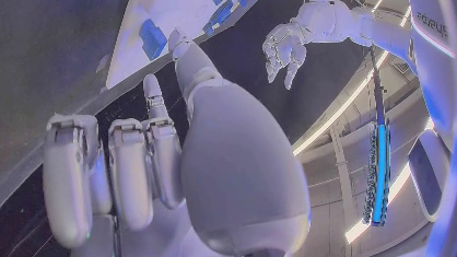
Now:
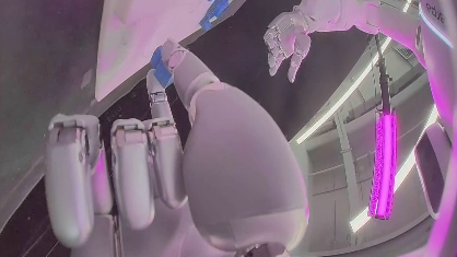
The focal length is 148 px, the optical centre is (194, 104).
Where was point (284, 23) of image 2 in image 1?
[282, 34]
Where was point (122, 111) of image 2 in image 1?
[122, 111]
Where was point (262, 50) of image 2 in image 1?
[261, 59]
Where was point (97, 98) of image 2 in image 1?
[108, 86]
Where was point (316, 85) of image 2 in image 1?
[312, 98]
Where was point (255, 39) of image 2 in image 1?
[254, 49]
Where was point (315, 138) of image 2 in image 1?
[310, 151]
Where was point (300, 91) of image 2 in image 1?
[296, 102]
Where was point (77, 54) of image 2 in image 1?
[100, 34]
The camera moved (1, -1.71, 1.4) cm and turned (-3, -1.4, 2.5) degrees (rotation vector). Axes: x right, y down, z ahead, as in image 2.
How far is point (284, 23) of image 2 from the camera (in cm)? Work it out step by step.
In image 1: (282, 34)
Lens distortion: too large to triangulate
Depth by eye: about 29.5 cm
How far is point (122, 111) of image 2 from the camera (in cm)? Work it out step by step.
In image 1: (122, 111)
Lens distortion: too large to triangulate
Depth by eye: about 72.7 cm
